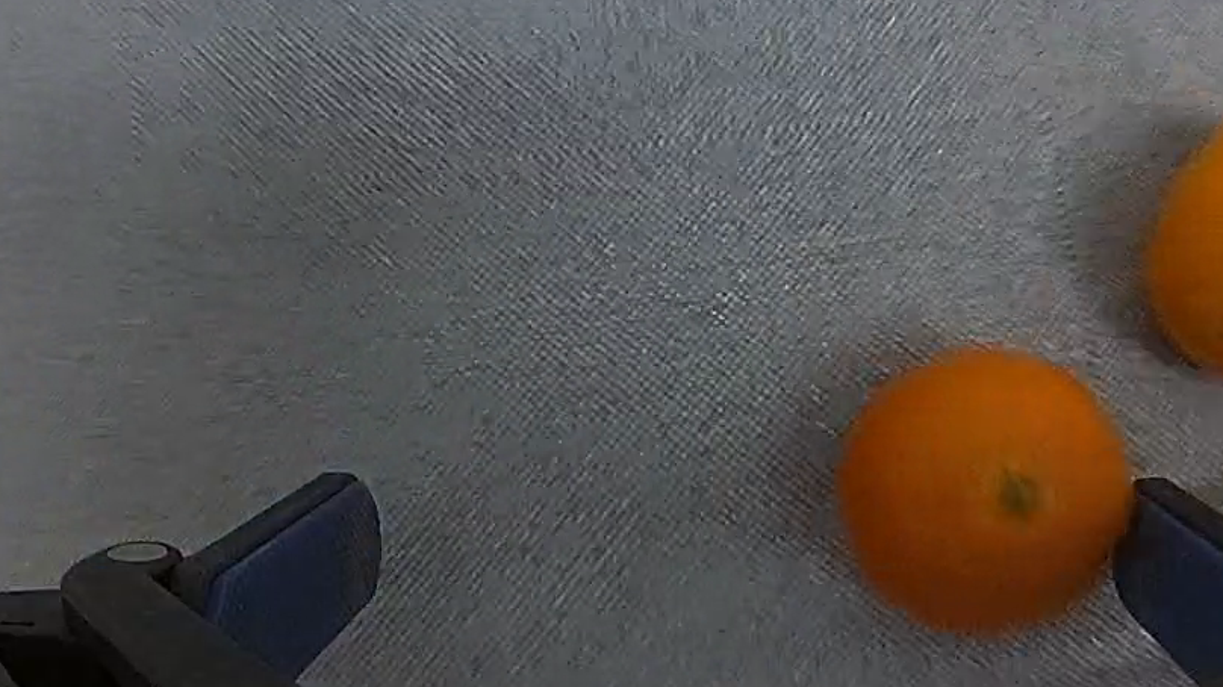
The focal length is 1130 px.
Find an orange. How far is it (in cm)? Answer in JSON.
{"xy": [981, 489], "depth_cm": 12.9}
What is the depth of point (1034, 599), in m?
0.131
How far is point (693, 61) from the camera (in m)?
0.172
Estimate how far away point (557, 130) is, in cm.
16.9
